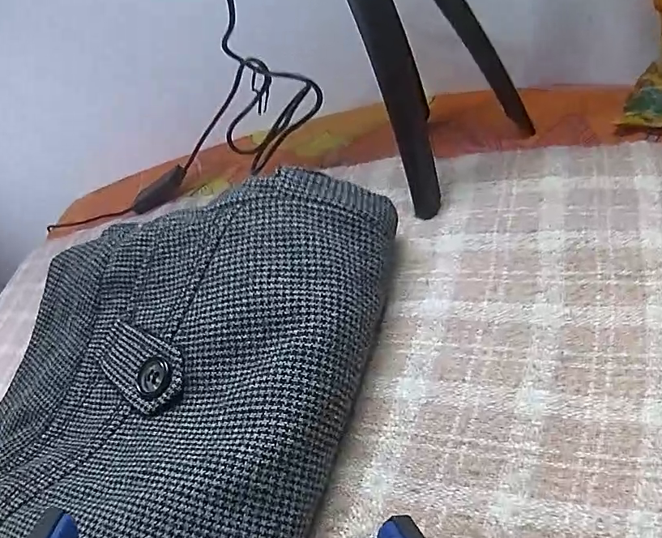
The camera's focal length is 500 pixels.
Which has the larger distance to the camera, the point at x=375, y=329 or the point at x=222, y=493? The point at x=375, y=329 is farther.
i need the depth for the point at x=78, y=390 Estimated at 21.4 centimetres.
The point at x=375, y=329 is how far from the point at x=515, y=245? It comes to 7.3 centimetres.
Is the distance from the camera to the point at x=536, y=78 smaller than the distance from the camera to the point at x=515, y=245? No.
